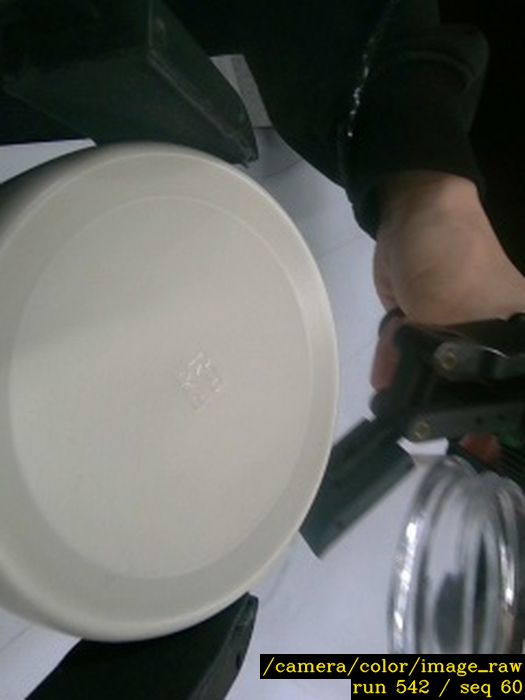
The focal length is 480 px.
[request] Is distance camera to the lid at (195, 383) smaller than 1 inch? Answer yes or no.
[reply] No
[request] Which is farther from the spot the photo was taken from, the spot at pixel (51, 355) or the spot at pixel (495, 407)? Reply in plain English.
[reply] That would be the spot at pixel (495, 407).
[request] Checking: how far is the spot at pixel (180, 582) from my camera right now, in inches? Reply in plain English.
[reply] Somewhere near 3 inches.
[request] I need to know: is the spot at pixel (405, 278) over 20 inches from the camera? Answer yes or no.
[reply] No
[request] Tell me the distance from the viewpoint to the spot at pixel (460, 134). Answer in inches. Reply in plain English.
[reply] It's about 9 inches away.
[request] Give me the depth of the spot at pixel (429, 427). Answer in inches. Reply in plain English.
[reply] The spot at pixel (429, 427) sits about 6 inches away.
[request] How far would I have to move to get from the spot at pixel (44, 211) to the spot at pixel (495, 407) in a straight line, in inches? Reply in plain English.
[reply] They're about 6 inches apart.
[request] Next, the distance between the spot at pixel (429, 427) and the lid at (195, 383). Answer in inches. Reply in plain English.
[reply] Close to 4 inches.
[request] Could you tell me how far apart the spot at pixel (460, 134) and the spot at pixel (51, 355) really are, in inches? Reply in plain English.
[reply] approx 9 inches
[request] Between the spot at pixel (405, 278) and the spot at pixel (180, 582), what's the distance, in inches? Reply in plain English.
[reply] Best guess: 7 inches.
